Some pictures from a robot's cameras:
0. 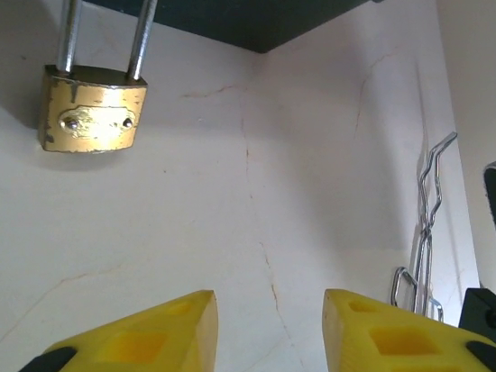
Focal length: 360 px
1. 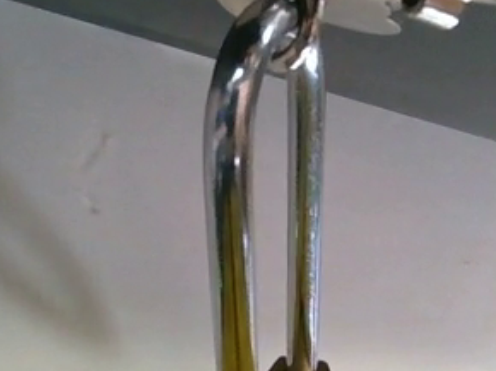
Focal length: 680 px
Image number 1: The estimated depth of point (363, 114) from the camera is 14 centimetres.
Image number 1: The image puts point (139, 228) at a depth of 12 centimetres.
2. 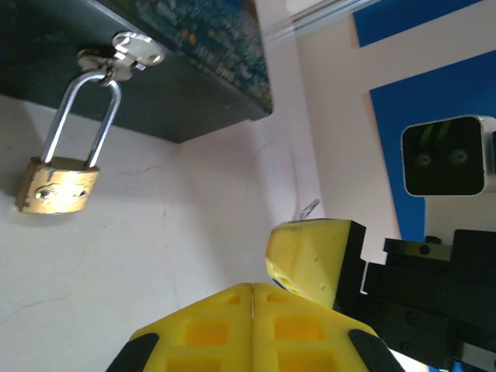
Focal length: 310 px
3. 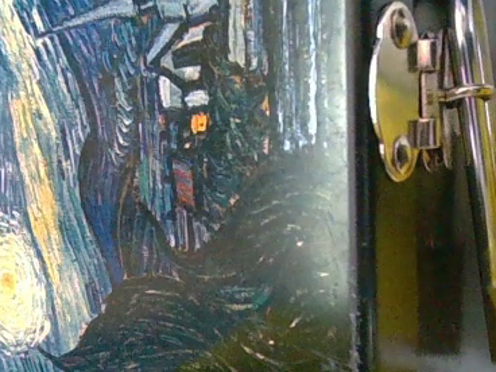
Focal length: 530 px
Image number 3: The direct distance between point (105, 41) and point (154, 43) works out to 1 centimetre.
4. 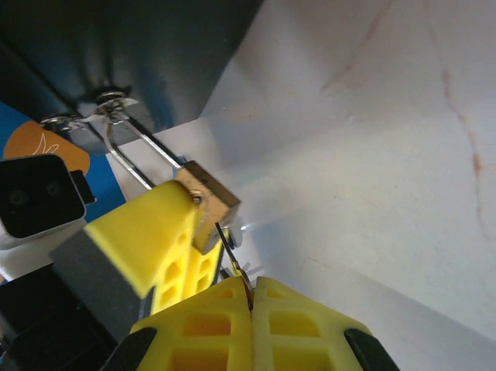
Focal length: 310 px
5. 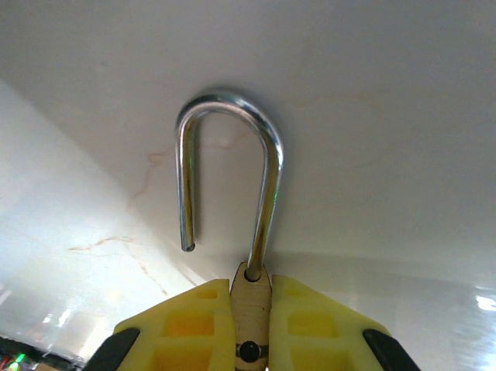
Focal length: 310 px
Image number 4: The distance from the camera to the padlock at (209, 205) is 11 centimetres.
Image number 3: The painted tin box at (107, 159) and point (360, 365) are 5 centimetres apart.
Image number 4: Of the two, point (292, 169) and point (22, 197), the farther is point (22, 197).
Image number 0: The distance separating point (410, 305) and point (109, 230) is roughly 28 centimetres.
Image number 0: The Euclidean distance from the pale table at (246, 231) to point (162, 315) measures 10 centimetres.
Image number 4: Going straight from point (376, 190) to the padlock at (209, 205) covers 6 centimetres.
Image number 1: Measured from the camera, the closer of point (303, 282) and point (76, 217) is point (303, 282).
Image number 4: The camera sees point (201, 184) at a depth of 11 centimetres.
